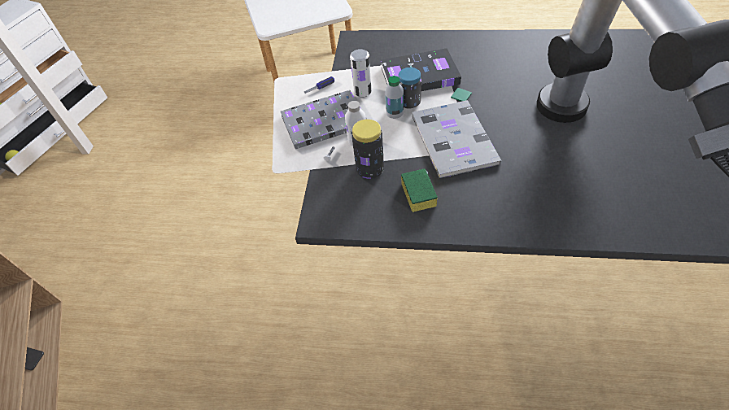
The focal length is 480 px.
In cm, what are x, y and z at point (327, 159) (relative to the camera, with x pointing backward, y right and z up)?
(-128.3, -9.8, 12.0)

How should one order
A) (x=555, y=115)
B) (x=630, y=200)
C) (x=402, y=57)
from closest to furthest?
(x=630, y=200) < (x=555, y=115) < (x=402, y=57)

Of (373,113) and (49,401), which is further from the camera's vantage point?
(49,401)

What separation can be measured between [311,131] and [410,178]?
0.331 m

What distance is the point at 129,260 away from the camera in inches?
78.21

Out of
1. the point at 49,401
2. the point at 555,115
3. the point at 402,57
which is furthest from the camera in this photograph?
the point at 49,401

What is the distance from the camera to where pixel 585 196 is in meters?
1.163

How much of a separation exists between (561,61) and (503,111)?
211 millimetres

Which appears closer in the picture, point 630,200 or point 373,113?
point 630,200

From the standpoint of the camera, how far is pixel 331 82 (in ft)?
4.823

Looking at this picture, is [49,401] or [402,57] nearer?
[402,57]

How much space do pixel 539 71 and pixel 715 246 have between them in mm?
677

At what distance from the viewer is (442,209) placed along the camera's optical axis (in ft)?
3.834

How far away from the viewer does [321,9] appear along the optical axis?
218.6cm

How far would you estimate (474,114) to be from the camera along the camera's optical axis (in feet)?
4.383

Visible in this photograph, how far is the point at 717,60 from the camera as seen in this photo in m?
0.816

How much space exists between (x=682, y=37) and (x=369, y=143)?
631 millimetres

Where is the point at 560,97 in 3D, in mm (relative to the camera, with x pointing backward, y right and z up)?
(-1288, 521, 287)

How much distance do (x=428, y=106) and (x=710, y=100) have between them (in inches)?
27.67

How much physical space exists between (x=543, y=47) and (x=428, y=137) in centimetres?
55.1

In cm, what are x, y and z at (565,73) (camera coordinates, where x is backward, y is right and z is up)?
(-119.6, 49.6, 32.5)

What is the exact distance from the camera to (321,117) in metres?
1.367

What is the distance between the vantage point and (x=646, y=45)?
1490 mm
